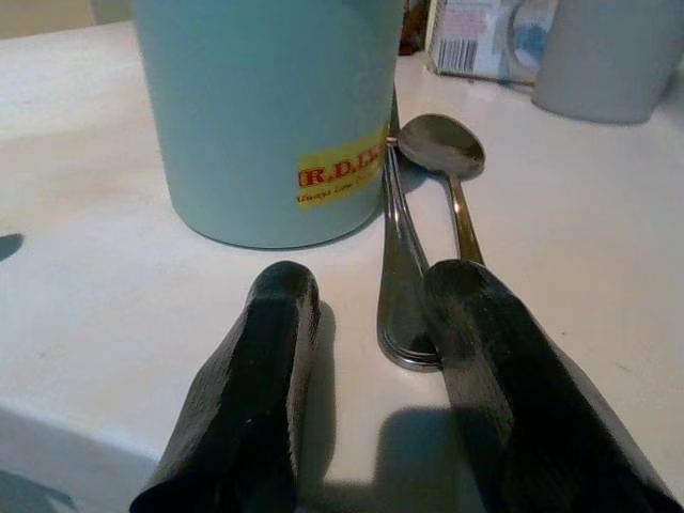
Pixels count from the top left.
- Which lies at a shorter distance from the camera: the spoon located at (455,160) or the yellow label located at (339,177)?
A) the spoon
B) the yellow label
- B)
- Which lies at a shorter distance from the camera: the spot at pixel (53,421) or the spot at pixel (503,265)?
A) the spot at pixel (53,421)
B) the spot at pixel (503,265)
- A)
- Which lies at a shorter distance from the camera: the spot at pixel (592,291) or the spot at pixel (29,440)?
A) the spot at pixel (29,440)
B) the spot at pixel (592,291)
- A)
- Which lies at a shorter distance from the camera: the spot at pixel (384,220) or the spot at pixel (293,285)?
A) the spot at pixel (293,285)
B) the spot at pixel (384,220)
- A)
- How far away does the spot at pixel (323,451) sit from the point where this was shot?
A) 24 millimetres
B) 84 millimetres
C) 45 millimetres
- B)
